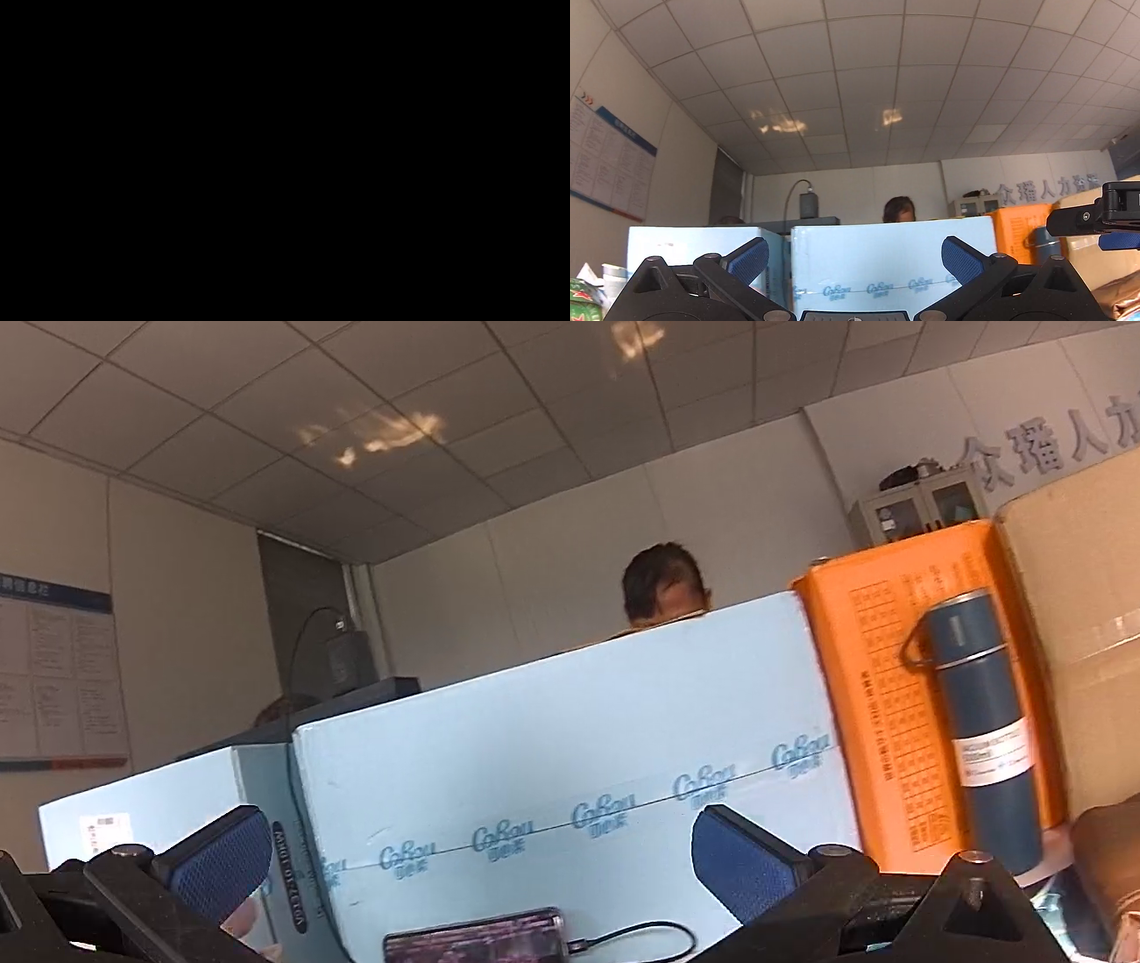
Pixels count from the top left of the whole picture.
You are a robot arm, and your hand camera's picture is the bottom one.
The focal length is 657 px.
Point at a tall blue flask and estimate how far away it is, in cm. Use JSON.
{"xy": [982, 737], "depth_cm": 37.2}
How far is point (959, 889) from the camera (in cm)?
6.8
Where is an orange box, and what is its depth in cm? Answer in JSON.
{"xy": [877, 702], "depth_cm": 45.3}
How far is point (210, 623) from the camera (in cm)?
322.0
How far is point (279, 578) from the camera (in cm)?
388.4
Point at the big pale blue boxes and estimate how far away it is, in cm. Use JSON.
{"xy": [570, 737], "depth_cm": 52.8}
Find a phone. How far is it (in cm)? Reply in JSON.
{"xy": [475, 955], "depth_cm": 50.0}
